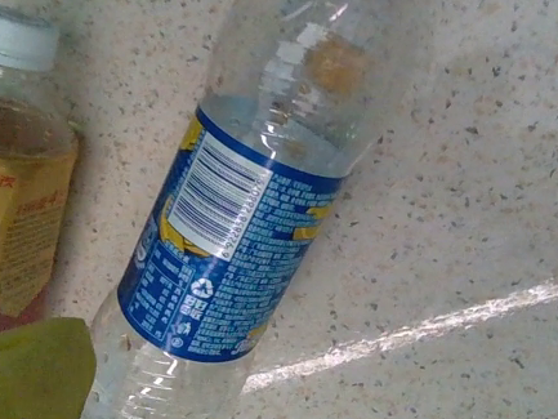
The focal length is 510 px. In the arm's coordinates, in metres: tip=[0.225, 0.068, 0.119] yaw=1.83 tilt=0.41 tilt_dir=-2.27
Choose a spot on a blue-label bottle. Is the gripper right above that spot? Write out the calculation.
Blue-label bottle: pixel (242, 228)
Going straight down, the gripper lands at: (406, 208)
Offset right in the image ≈ -0.043 m
Offset up in the image ≈ 0.005 m (measured parallel to the ground, though from here the point appears below the landing spot)
Image right, in the arm's axes = (cos(yaw), sin(yaw)) = (cos(1.83), sin(1.83)) = (-0.256, 0.967)
Image up, in the arm's axes = (-sin(yaw), cos(yaw)) = (-0.967, -0.256)
Move = offset right * image right + offset up * image up = -0.043 * (-0.256, 0.967) + 0.005 * (-0.967, -0.256) = (0.006, -0.043) m
Target = tip + move = (0.225, 0.068) + (0.006, -0.043) = (0.231, 0.025) m
Length of the move = sqrt(0.006^2 + (-0.043)^2) = 0.043 m
Lined up (within 0.02 m)? 0.043 >= 0.02, so no
